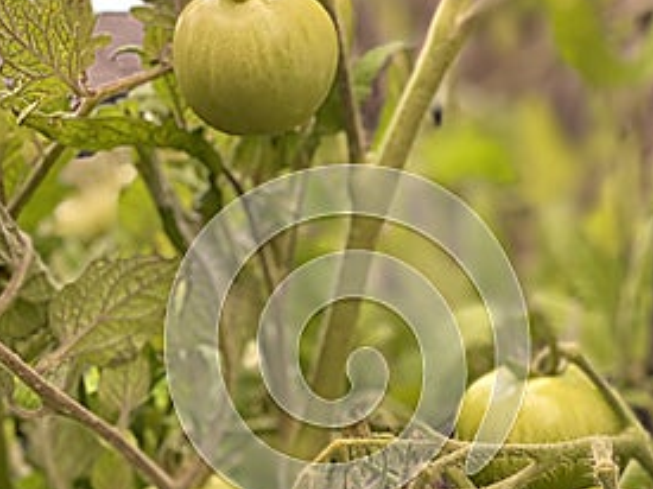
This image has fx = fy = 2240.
1. depth from camera for the tomato leaf at column 119, row 131
(in cm) Answer in JSON.
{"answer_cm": 68.9}
2. What distance separates point column 540, row 418 from the camera? (in cm) Answer in JSON.
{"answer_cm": 66.9}
3. Report the depth value at point column 305, row 67. (in cm) Answer in JSON.
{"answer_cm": 62.0}
4. need distance point column 540, row 418 to the tomato leaf at column 119, row 131
(in cm) Answer in JSON.
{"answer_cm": 15.6}
5. Distance of point column 552, row 428 from the lens? (in cm) Answer in JSON.
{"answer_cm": 66.8}
6. From where this photo was taken, how far away is point column 138, row 376? (in cm) Answer in JSON.
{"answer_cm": 75.1}
7. how far between point column 552, row 428 and point column 138, row 376
(in cm) Answer in JSON.
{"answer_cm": 15.5}
